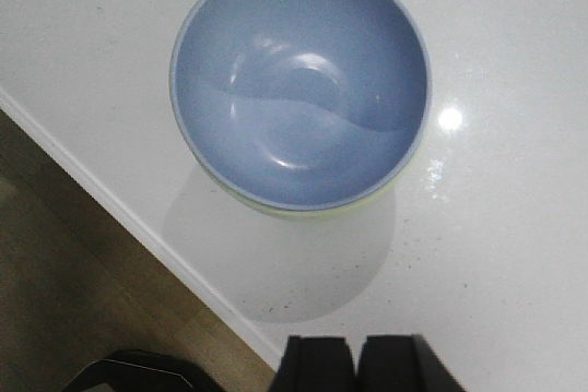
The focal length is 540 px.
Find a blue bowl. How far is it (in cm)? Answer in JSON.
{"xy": [300, 78], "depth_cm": 33.7}
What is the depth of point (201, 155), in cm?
27.7
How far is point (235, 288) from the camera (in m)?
0.32
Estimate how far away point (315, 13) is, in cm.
31.0
